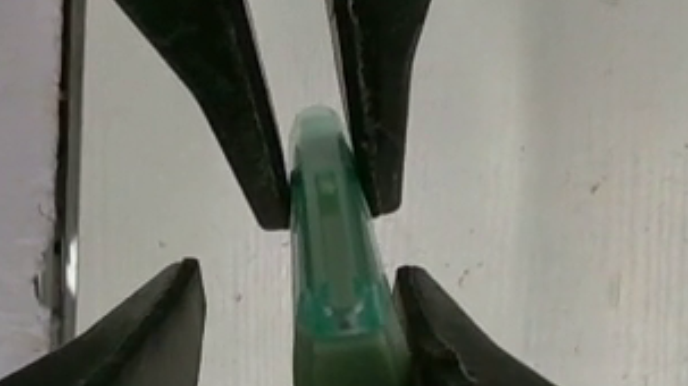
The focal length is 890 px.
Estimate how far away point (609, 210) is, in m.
0.32
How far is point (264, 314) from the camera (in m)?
0.35
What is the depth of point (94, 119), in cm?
36.1
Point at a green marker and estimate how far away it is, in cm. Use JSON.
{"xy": [350, 353], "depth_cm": 10.3}
